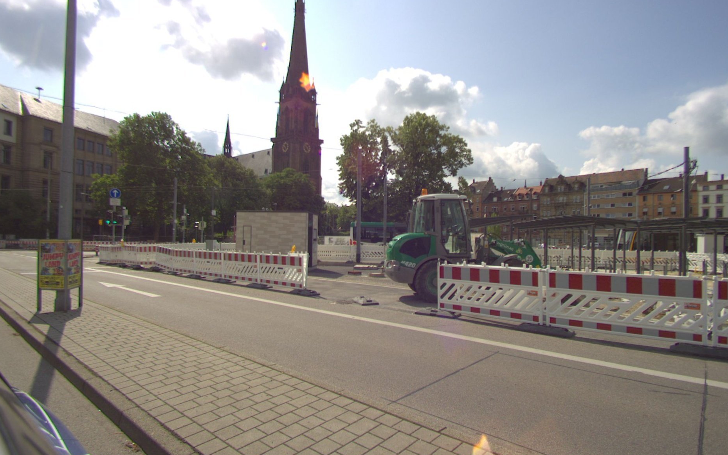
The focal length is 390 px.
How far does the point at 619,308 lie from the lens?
10362 millimetres

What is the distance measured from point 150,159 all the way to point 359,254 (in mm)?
47850

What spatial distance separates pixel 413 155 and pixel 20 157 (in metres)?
60.3

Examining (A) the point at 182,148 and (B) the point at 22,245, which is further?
(A) the point at 182,148

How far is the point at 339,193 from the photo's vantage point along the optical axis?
60.3 meters

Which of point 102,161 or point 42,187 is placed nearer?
point 42,187

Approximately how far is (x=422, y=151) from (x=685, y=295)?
1976 inches

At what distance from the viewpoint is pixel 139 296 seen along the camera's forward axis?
981 centimetres

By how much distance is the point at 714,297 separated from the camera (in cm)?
560

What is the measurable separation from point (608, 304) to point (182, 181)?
63.5 meters

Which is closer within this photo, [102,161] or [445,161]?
[445,161]

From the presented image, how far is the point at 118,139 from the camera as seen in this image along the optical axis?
6123 centimetres

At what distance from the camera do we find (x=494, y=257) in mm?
10215

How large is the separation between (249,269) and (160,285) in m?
7.24

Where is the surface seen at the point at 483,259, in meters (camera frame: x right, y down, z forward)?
(3.14, 0.82, 10.27)

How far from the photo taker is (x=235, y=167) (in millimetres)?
71640

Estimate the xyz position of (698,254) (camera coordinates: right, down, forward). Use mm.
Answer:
(18389, 1451, 21673)

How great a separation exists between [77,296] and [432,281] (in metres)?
8.22

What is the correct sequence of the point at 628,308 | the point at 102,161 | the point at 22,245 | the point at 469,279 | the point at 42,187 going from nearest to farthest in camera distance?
the point at 469,279, the point at 628,308, the point at 22,245, the point at 42,187, the point at 102,161

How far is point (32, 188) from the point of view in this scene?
5988 cm

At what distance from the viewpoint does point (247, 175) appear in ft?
232

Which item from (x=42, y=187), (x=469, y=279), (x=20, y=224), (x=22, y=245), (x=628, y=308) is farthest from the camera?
(x=42, y=187)

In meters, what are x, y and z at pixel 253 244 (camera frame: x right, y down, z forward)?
(-5.60, 0.85, 19.79)
